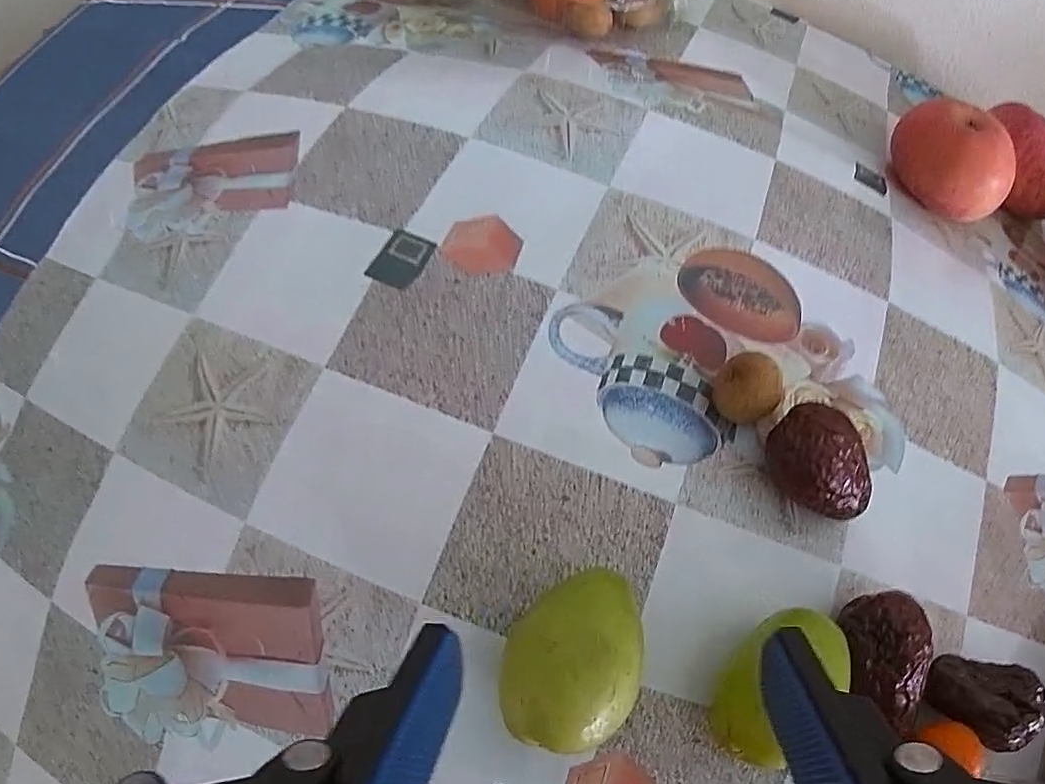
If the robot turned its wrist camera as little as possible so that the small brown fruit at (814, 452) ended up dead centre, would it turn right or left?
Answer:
right
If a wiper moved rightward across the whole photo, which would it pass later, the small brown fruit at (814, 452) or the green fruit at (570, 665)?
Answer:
the small brown fruit
